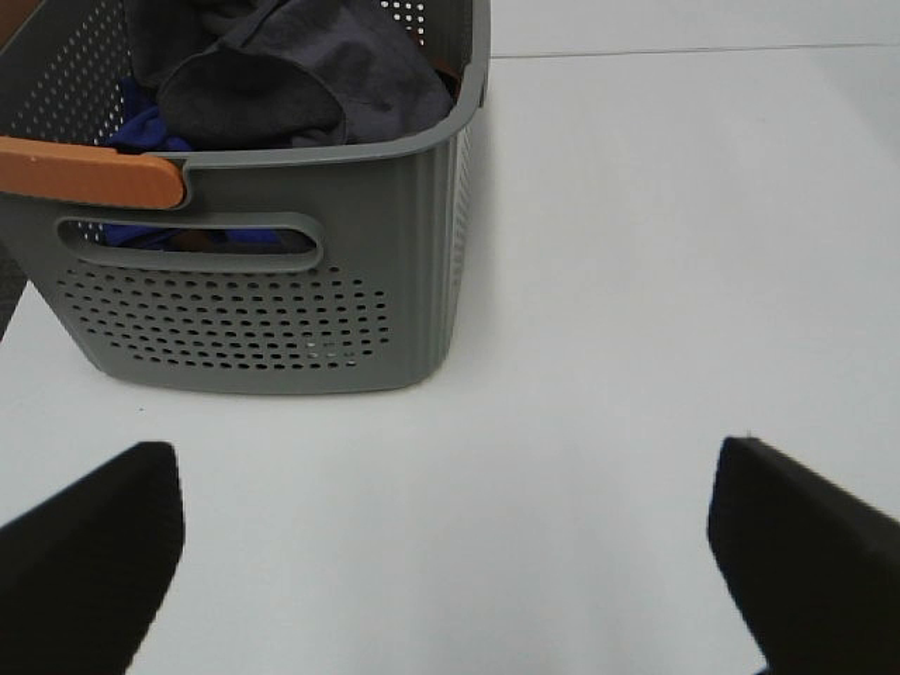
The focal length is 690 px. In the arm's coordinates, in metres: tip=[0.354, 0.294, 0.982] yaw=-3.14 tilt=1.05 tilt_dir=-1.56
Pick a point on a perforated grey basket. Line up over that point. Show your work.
Perforated grey basket: at (280, 311)
Going straight down, the gripper lands: below the image
Error right in the image ≈ -0.085 m
Error up in the image ≈ 0.176 m
Image right, in the arm's axes = (cos(yaw), sin(yaw)) = (cos(-3.14), sin(-3.14)) = (-1.000, -0.002)
Image up, in the arm's axes = (-sin(yaw), cos(yaw)) = (0.002, -1.000)
Move = error right · image right + error up · image up = -0.085 · (-1.000, -0.002) + 0.176 · (0.002, -1.000) = (0.085, -0.176) m
Goal = tip + move = (0.354, 0.294) + (0.085, -0.176) = (0.439, 0.118) m
Length of the move = √(0.085² + (-0.176)²) = 0.195 m
Already lined up (within 0.02 m)? 0.195 ≥ 0.02, so no
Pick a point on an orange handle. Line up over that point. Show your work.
Orange handle: at (85, 175)
Going straight down, the gripper lands: below the image
Error right in the image ≈ -0.145 m
Error up in the image ≈ 0.168 m
Image right, in the arm's axes = (cos(yaw), sin(yaw)) = (cos(-3.14), sin(-3.14)) = (-1.000, -0.002)
Image up, in the arm's axes = (-sin(yaw), cos(yaw)) = (0.002, -1.000)
Move = error right · image right + error up · image up = -0.145 · (-1.000, -0.002) + 0.168 · (0.002, -1.000) = (0.145, -0.168) m
Goal = tip + move = (0.354, 0.294) + (0.145, -0.168) = (0.499, 0.126) m
Length of the move = √(0.145² + (-0.168)²) = 0.222 m
Already lined up (within 0.02 m)? 0.222 ≥ 0.02, so no
